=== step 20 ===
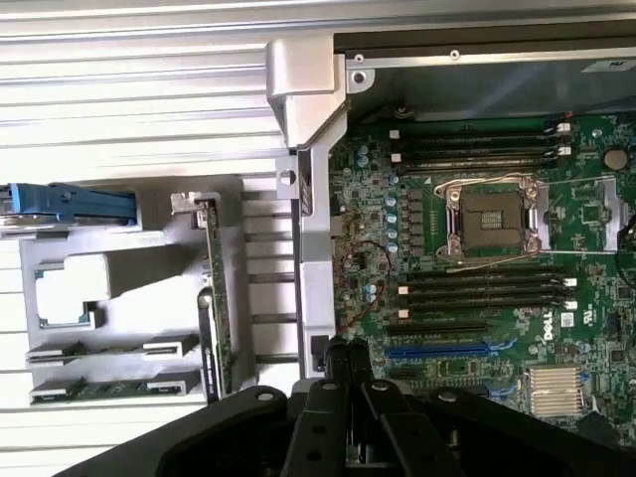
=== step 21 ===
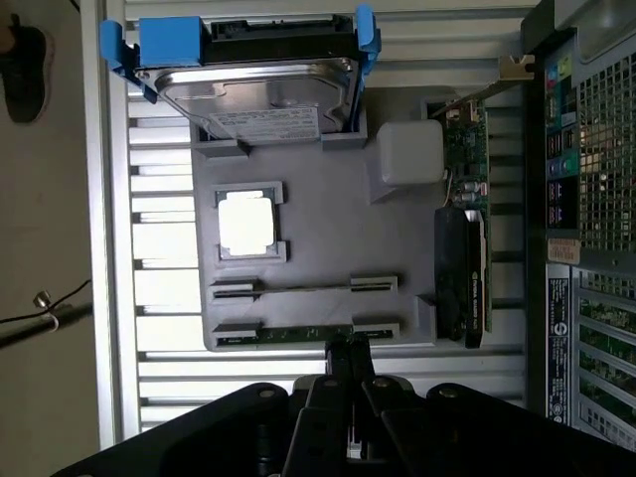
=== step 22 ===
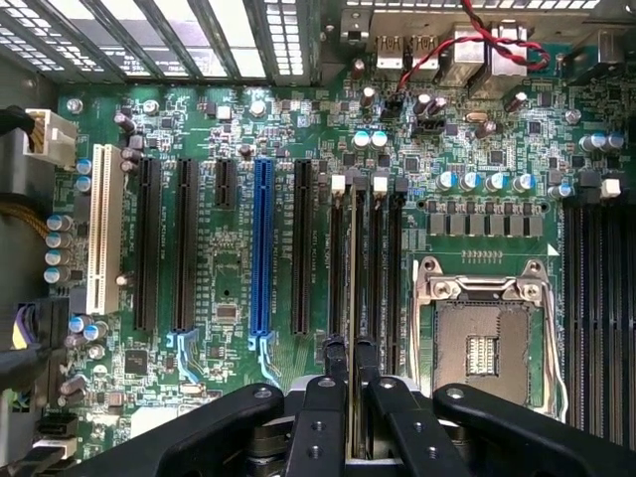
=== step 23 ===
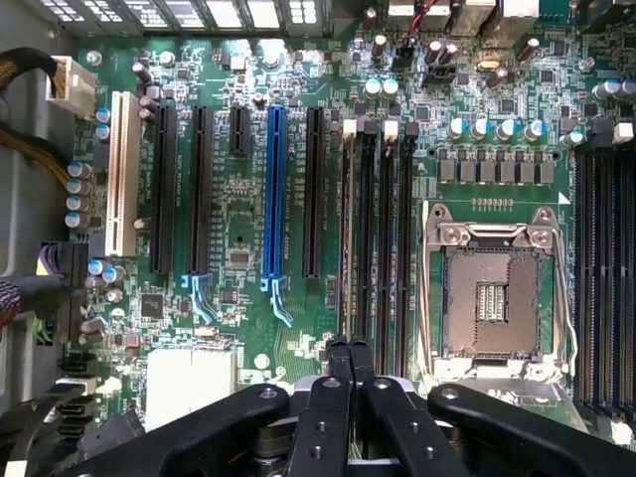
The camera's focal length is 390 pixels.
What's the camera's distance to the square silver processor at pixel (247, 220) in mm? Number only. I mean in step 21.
306
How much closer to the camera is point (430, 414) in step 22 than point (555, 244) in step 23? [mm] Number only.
112
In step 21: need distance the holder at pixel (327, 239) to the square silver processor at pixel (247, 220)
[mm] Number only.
65
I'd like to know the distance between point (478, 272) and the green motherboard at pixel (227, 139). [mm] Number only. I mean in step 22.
151
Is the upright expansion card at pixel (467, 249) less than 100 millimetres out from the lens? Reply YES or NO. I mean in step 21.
NO.
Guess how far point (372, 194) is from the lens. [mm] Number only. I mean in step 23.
206
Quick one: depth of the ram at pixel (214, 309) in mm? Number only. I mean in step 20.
296
